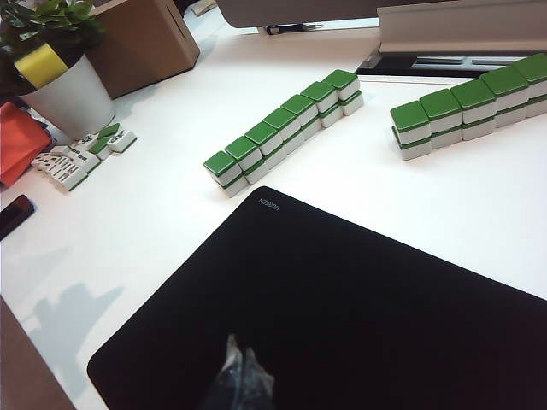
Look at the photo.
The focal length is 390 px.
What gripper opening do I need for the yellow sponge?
7 centimeters
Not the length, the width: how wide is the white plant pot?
13 centimeters
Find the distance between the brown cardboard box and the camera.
85 centimeters
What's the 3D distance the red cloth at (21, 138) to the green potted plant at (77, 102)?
16 centimeters
